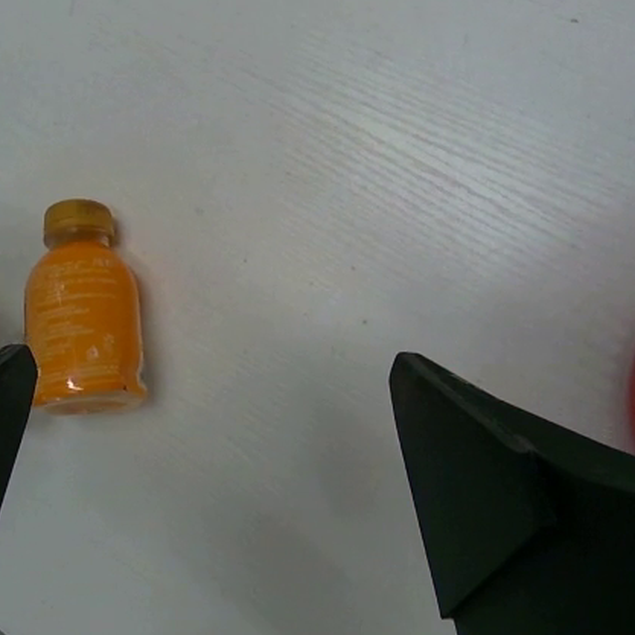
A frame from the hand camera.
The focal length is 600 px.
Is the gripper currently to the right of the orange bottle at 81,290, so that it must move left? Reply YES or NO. YES
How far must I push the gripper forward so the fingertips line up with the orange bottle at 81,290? 12.2 cm
